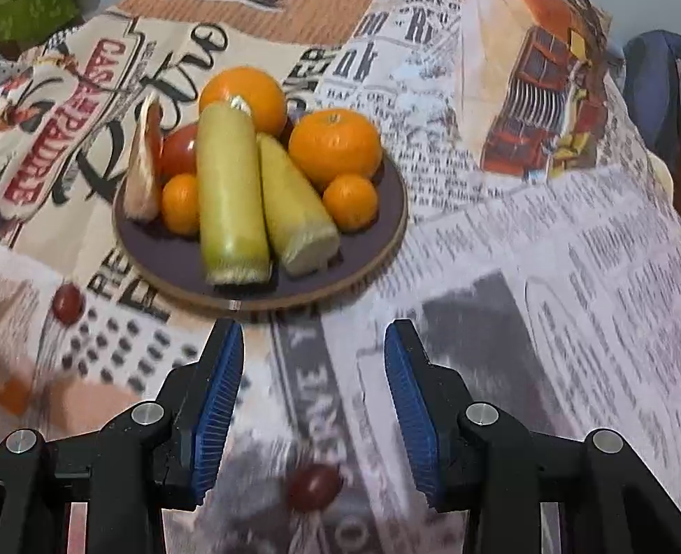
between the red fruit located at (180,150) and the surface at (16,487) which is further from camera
the red fruit located at (180,150)
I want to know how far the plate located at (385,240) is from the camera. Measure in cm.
roughly 25.1 cm
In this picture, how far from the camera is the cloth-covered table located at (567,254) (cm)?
roughly 25.5 cm
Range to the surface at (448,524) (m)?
roughly 0.177 m
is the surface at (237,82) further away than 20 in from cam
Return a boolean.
false
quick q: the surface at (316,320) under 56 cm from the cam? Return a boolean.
true
